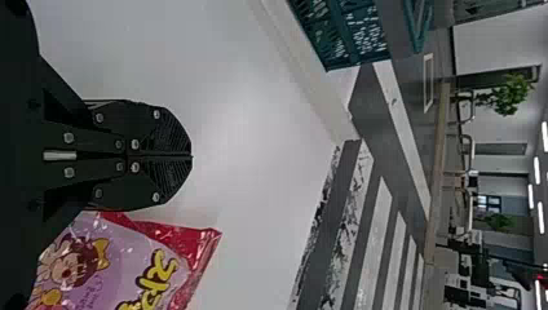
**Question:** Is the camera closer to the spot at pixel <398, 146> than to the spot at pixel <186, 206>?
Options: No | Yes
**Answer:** No

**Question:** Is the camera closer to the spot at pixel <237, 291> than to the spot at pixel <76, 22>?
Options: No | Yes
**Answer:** No

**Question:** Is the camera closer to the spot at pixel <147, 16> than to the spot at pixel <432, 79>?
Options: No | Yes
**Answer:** Yes

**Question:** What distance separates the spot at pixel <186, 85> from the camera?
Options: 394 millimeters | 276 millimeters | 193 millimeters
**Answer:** 276 millimeters

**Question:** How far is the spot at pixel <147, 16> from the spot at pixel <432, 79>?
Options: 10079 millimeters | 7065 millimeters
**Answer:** 7065 millimeters

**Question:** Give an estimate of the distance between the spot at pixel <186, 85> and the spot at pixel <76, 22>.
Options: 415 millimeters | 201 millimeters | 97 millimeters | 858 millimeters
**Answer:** 97 millimeters

